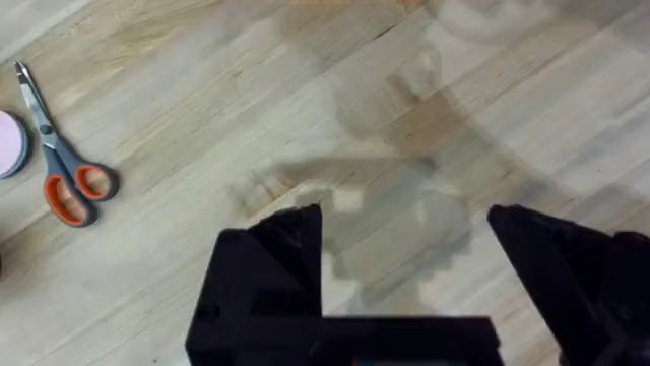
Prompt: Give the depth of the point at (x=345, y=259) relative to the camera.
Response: About 0.416 meters

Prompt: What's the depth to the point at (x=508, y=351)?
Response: About 0.404 meters

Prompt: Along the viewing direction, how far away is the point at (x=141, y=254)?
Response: About 0.427 meters

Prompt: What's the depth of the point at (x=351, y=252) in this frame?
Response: About 0.416 meters

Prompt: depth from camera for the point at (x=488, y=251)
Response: About 0.409 meters

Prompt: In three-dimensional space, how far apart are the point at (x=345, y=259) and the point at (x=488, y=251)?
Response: About 0.157 meters

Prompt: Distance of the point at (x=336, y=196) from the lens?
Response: About 0.419 meters

